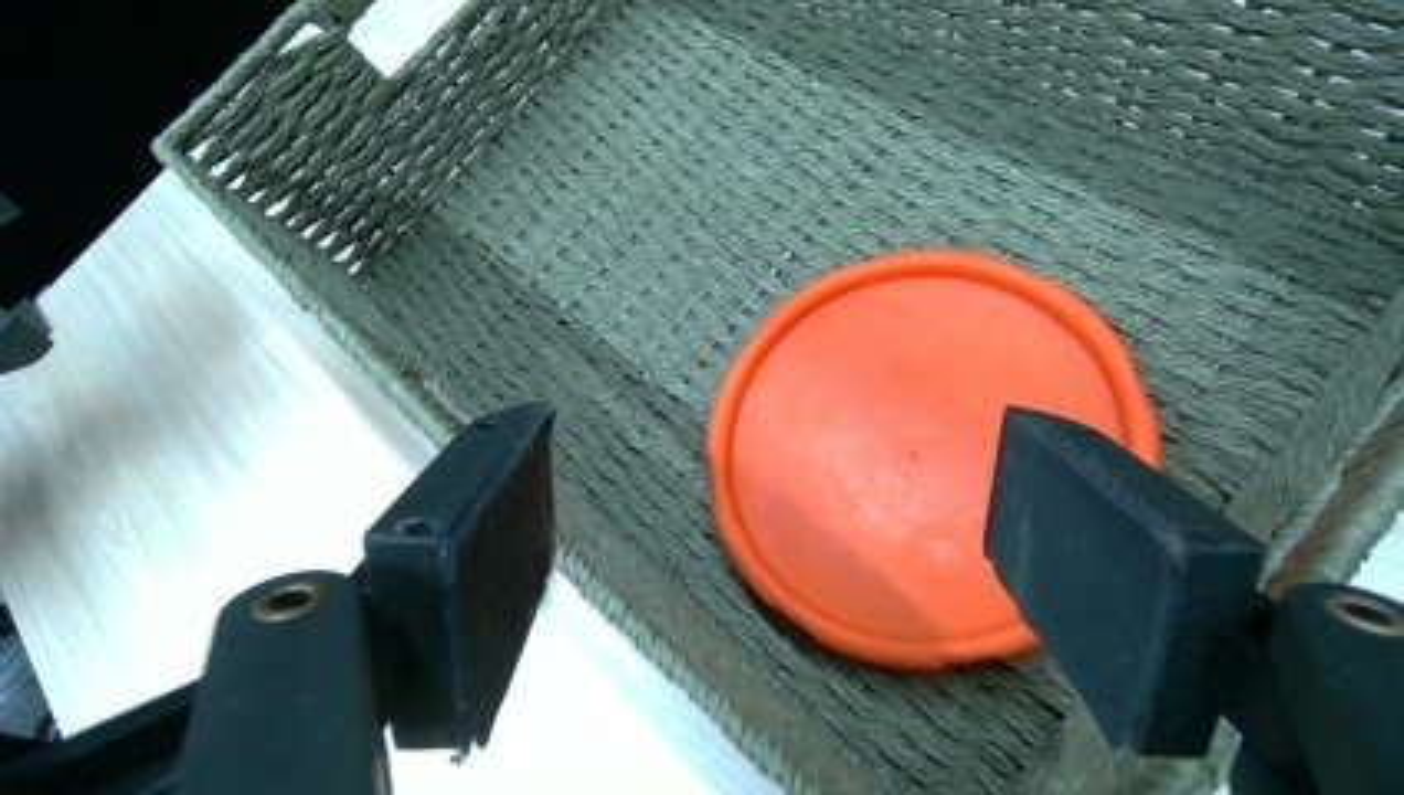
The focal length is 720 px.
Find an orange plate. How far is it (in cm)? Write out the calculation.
Position in the image: (928, 339)
Edges: (801, 624), (1039, 277)
Apparent span = √((1039 - 801)² + (624 - 277)²) = 421 px
Real span ≈ 14.6 cm
Distance = focal length × real span / apparent span = 720 × 14.6 / 421 = 25.0 cm
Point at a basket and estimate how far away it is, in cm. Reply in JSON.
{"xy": [544, 207], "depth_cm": 36.7}
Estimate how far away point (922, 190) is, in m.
0.31
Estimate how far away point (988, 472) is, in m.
0.24
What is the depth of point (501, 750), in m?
0.28
